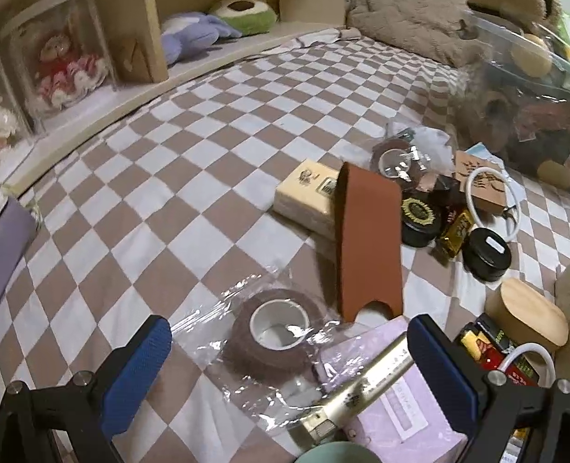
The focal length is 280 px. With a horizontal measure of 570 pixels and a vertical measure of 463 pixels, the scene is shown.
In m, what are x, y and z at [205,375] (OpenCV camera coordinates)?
(-0.044, 0.080, 0.139)

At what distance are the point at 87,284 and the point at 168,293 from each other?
70 mm

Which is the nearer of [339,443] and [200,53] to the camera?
[339,443]

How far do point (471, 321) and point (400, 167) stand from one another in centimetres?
14.4

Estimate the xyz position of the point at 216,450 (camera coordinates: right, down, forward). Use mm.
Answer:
(-35, 112, 110)

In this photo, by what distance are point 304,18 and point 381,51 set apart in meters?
0.359

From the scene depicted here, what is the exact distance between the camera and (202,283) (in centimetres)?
17.8

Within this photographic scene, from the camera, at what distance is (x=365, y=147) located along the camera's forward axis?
0.995 ft

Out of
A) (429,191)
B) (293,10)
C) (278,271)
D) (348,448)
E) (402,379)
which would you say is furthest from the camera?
(293,10)

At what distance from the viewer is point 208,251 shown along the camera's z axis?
0.196 meters

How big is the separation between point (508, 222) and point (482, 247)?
0.304ft

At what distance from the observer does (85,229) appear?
20.4 centimetres

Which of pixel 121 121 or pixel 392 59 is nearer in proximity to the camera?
pixel 121 121

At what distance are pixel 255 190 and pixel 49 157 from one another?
0.953ft

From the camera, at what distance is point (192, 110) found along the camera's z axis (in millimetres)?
340

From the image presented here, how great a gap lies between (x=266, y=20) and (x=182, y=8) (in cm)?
21.7

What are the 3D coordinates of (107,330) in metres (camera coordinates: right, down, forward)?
(-0.115, 0.063, 0.150)

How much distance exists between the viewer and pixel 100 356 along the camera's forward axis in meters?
0.138

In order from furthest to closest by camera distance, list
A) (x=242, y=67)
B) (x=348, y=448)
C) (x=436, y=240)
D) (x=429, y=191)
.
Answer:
1. (x=242, y=67)
2. (x=429, y=191)
3. (x=436, y=240)
4. (x=348, y=448)

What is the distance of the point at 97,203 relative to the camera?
22.5 cm

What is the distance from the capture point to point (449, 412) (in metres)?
0.065

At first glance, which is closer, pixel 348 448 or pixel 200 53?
pixel 348 448

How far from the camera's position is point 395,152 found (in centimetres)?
23.7
